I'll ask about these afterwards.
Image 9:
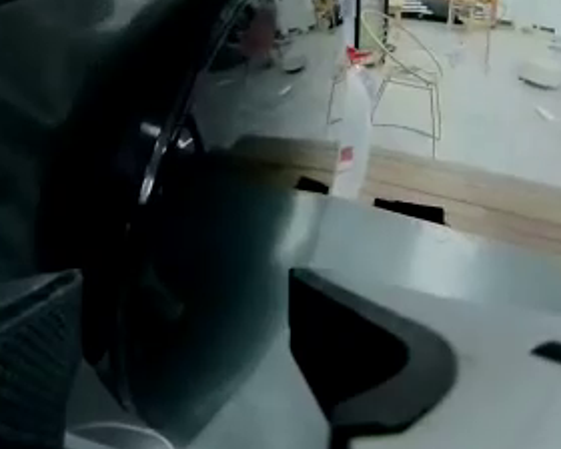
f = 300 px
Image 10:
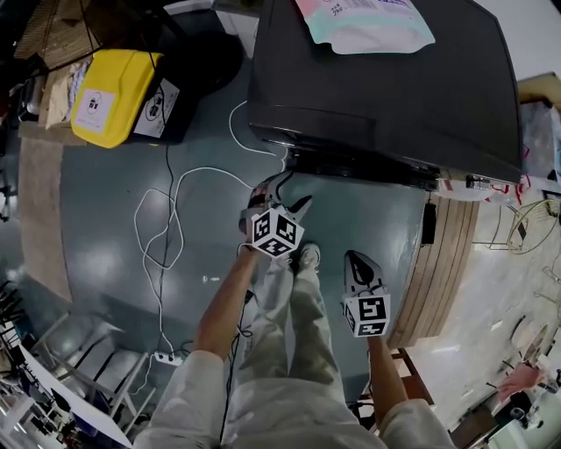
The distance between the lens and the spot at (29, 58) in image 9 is 3 inches.
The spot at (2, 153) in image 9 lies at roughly 3 inches from the camera.
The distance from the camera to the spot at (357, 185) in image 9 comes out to 45 inches.
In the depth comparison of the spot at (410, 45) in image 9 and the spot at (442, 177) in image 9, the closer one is the spot at (442, 177) in image 9.
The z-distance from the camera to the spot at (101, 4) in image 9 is 4 inches.
